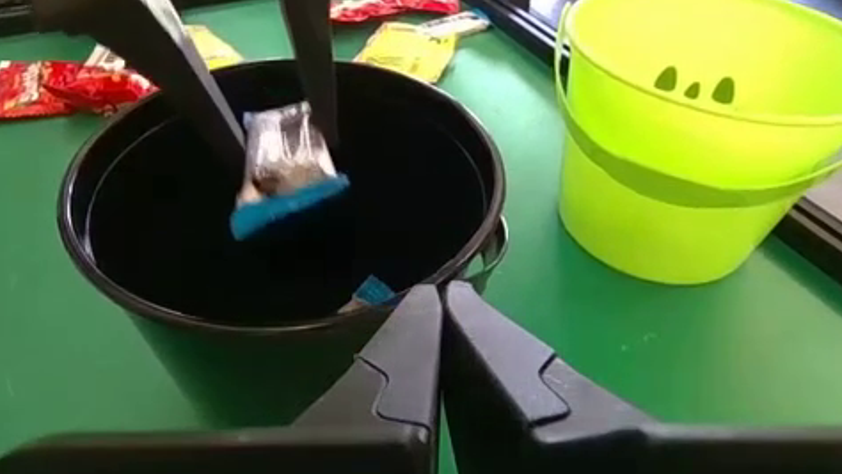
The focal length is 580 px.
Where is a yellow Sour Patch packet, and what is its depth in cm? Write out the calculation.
Position in the image: (405, 50)
Edge pixels: (370, 38), (449, 61)
Apparent size = √((449 - 370)² + (61 - 38)²) = 82 px
Physical size ≈ 7.5 cm
Distance = focal length · physical size / apparent size = 580 · 7.5 / 82 = 53.0 cm
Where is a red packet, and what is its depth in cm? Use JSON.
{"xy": [18, 100], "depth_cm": 42.5}
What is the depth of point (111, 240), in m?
0.203
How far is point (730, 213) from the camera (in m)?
0.262
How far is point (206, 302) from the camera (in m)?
0.274
